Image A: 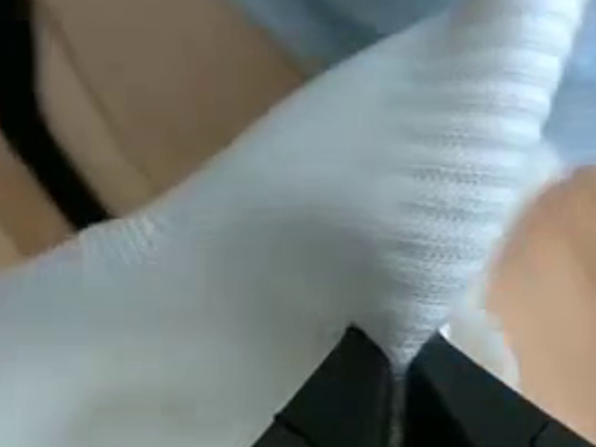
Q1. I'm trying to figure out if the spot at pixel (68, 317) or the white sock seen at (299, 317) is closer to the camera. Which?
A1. The white sock seen at (299, 317)

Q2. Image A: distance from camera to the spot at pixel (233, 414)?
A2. ~135 mm

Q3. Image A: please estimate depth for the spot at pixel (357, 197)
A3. ~114 mm

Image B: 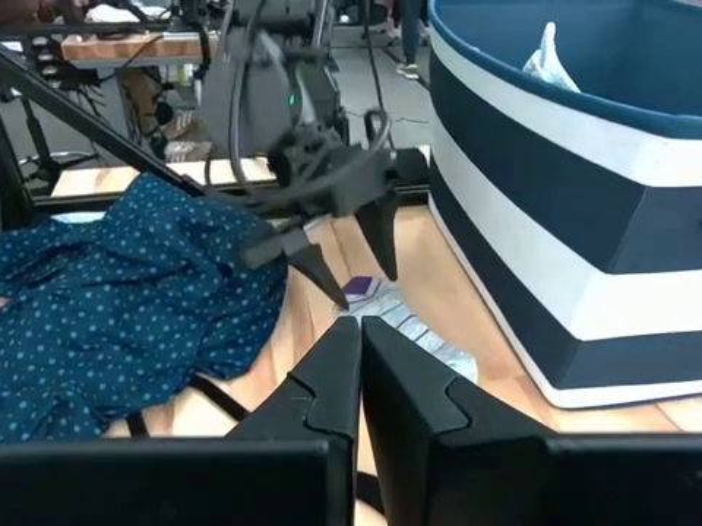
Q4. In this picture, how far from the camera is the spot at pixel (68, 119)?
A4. ~488 mm

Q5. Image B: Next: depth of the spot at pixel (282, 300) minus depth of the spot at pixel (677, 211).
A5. ~208 mm

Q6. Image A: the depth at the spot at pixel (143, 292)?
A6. ~139 mm

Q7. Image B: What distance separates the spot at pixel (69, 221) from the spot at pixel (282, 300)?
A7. ~281 mm

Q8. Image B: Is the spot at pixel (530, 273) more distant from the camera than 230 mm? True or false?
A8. True

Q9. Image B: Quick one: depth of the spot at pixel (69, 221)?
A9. ~537 mm

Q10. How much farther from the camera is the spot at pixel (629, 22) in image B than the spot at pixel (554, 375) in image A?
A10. 275 mm

